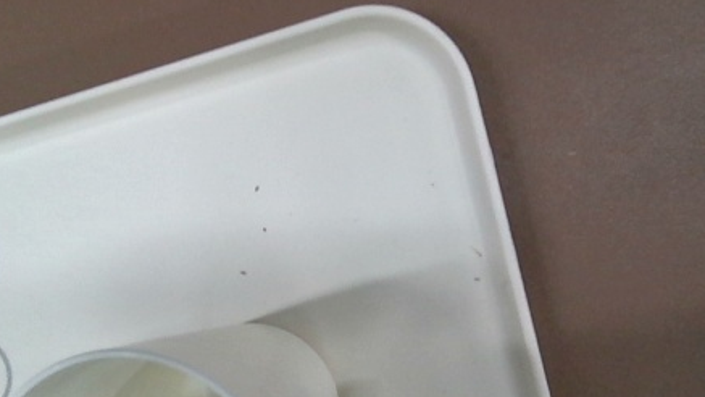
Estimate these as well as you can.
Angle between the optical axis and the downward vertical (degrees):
12 degrees
